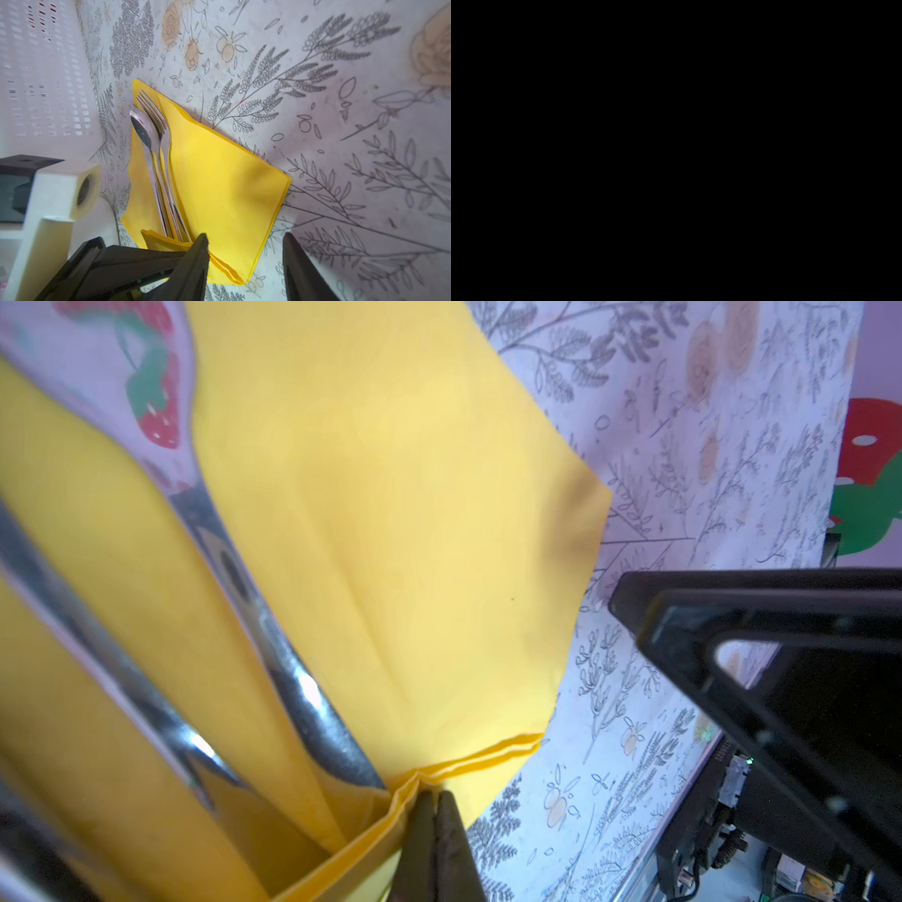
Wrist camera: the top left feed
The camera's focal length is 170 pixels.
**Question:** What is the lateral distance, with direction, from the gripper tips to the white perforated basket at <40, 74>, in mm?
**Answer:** 283 to the left

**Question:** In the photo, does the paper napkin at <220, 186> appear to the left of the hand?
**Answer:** yes

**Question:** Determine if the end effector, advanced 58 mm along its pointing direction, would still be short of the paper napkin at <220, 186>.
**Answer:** no

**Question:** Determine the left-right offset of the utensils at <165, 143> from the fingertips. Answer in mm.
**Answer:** 76 to the left

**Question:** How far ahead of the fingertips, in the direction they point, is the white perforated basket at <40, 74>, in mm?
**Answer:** 200

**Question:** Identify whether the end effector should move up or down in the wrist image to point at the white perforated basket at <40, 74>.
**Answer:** up

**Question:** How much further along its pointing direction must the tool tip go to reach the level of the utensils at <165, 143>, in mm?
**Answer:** 92

